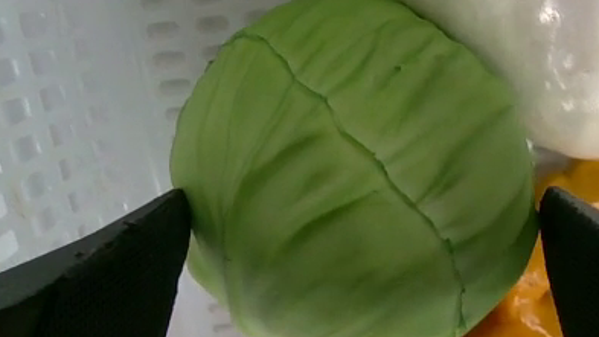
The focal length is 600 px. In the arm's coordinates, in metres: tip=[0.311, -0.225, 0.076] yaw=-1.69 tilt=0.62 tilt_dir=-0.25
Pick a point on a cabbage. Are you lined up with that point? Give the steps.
Cabbage: at (352, 166)
Where the gripper would land if lowered straight down: (354, 191)
Gap right in the picture ≈ -0.002 m
Gap up in the picture ≈ 0.017 m
Picture right, in the arm's axes = (cos(yaw), sin(yaw)) = (cos(-1.69), sin(-1.69)) = (-0.119, -0.993)
Picture up, in the arm's axes = (-sin(yaw), cos(yaw)) = (0.993, -0.119)
Move = gap right × picture right + gap up × picture up = -0.002 × (-0.119, -0.993) + 0.017 × (0.993, -0.119) = (0.017, 0.000) m
Target = tip + move = (0.311, -0.225) + (0.017, 0.000) = (0.328, -0.225) m
Length of the move = √(0.017² + 0.000²) = 0.017 m
Lined up (within 0.02 m)? 0.017 < 0.02, so yes
